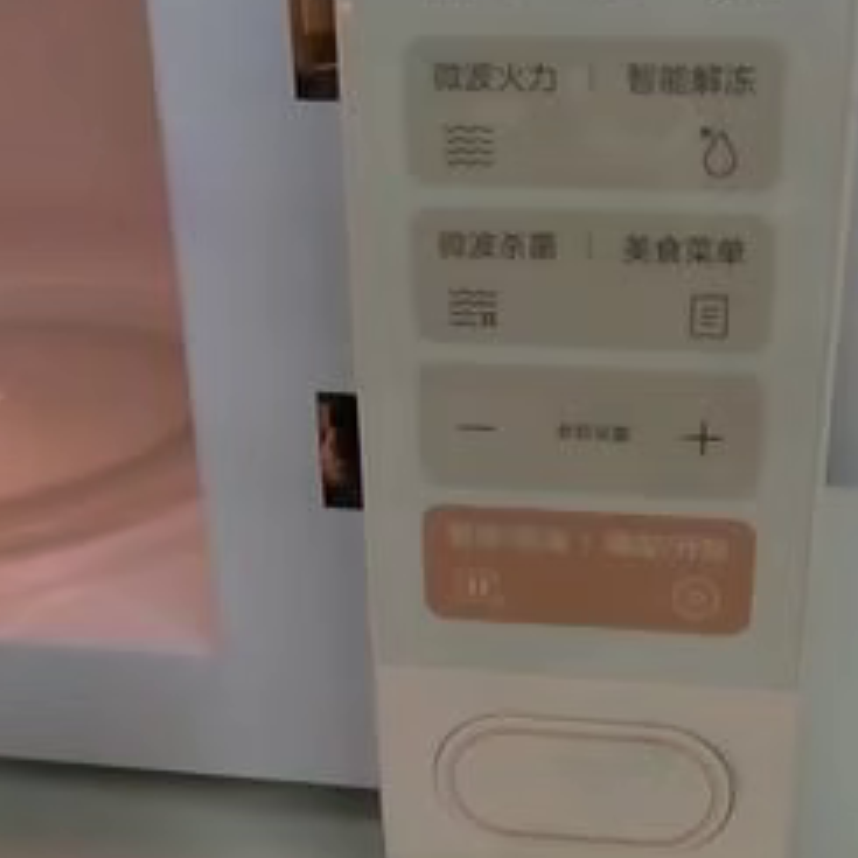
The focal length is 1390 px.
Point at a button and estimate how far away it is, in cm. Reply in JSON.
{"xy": [586, 782], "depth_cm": 26.4}
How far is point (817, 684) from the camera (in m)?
0.37
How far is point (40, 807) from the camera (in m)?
0.32
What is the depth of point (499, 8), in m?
0.21
